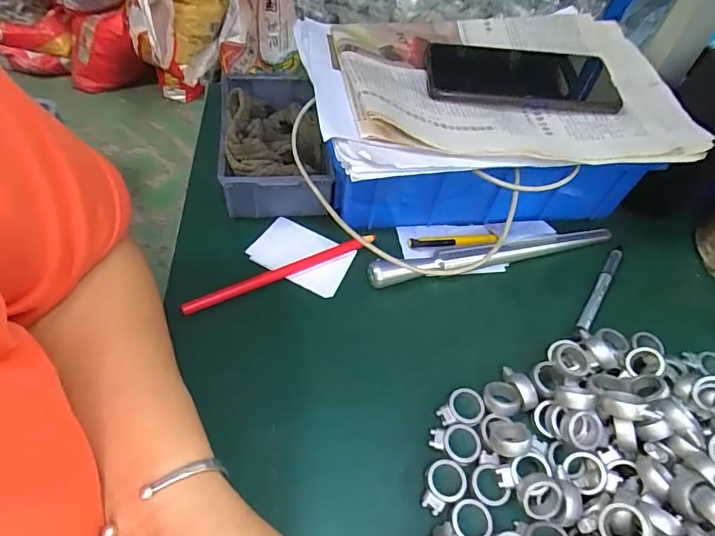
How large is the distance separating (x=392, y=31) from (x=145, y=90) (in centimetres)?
175.3

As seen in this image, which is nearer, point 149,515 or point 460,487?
point 149,515

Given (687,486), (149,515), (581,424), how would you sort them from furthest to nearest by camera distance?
(581,424)
(687,486)
(149,515)

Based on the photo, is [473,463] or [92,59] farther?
[92,59]

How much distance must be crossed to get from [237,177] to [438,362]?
0.22 meters

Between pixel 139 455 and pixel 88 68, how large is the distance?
6.881 ft

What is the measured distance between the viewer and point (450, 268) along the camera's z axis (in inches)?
15.87

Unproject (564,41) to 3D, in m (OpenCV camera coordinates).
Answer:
(0.192, -0.210, 0.438)

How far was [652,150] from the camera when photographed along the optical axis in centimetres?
36.5

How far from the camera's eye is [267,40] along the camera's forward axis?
1.61m

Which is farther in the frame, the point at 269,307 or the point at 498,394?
the point at 269,307

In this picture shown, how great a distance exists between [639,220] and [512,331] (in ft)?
0.66

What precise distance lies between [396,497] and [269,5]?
156.8 cm

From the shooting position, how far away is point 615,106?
0.39m

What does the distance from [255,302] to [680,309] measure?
37.2 centimetres

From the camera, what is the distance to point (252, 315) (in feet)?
1.23

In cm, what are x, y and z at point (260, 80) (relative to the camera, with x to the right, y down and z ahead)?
(-9.6, -18.7, 47.1)

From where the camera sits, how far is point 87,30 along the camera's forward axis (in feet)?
5.93

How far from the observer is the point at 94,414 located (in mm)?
228

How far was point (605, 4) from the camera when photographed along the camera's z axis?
1.62 meters

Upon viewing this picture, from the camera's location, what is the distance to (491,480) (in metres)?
0.31

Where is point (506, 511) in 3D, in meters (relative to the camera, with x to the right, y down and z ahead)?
(0.096, 0.158, 0.307)

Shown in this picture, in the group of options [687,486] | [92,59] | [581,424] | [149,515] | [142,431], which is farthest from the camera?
[92,59]
